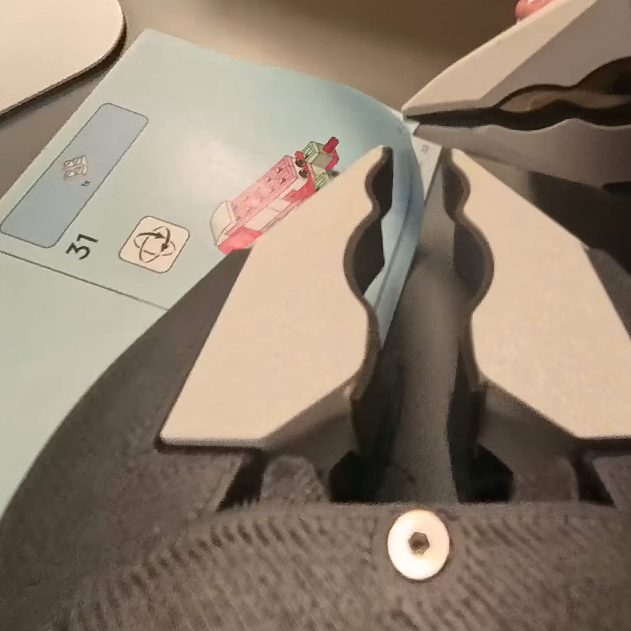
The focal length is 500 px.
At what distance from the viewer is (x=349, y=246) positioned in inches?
3.76

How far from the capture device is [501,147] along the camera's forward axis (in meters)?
0.133

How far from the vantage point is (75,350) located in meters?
0.162

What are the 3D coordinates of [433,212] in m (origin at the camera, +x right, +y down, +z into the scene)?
(0.044, -0.038, 0.175)

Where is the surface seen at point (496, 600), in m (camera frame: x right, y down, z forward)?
(0.018, 0.026, 0.051)

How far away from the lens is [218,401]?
0.077 metres

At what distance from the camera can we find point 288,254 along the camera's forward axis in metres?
0.097

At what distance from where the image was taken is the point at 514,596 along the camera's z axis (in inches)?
1.99

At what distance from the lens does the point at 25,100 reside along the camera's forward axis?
0.595 feet

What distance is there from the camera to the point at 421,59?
0.194 metres

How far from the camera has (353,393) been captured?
0.074 m

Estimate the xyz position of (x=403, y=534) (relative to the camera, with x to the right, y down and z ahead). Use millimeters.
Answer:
(10, 21, 57)
